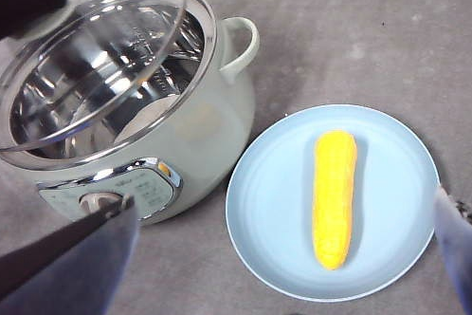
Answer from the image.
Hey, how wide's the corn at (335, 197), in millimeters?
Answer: 36mm
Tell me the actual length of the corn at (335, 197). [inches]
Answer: 5.2in
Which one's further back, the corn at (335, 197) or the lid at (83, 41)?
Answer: the lid
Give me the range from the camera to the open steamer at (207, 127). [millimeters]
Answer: 391mm
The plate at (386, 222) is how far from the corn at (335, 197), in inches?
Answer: 2.1in
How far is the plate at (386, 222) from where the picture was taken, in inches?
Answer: 15.2in
